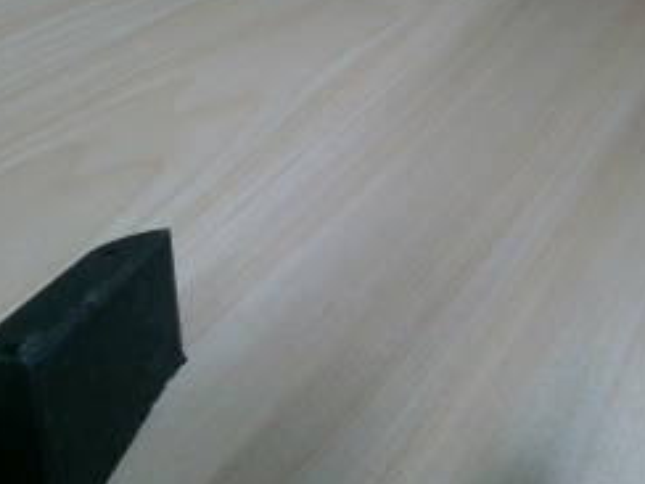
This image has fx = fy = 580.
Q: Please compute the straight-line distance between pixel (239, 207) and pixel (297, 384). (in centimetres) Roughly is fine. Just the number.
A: 5
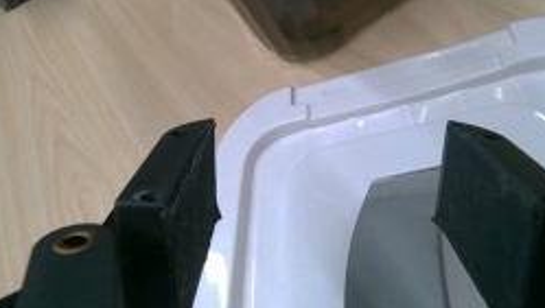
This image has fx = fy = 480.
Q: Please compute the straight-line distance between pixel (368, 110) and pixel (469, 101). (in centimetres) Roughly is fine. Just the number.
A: 4
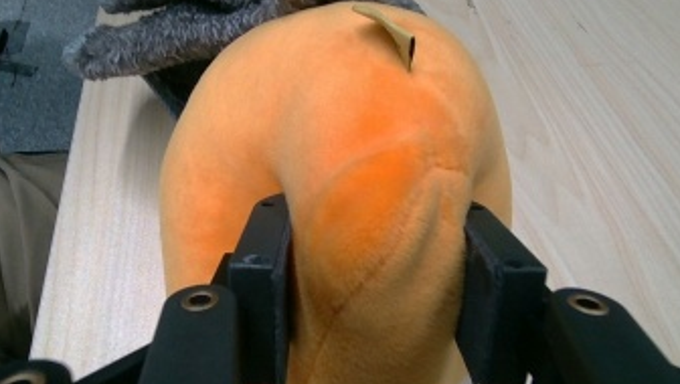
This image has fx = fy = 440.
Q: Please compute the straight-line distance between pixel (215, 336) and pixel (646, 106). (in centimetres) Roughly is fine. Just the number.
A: 33
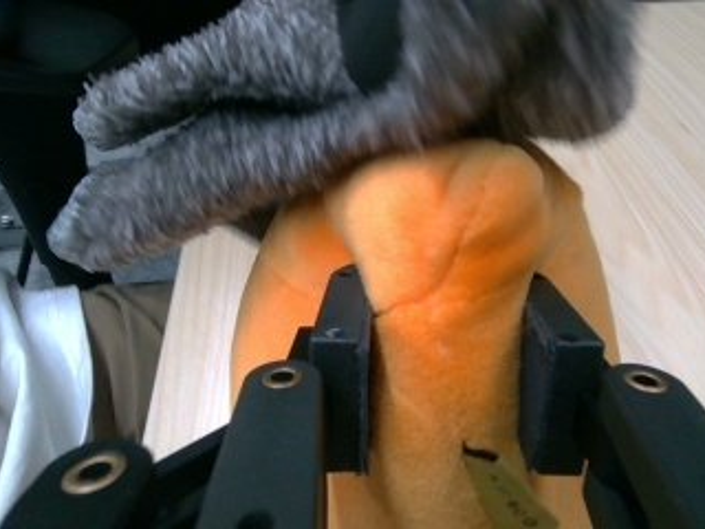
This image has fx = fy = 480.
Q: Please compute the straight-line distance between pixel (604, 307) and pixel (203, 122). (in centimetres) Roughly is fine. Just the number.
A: 11
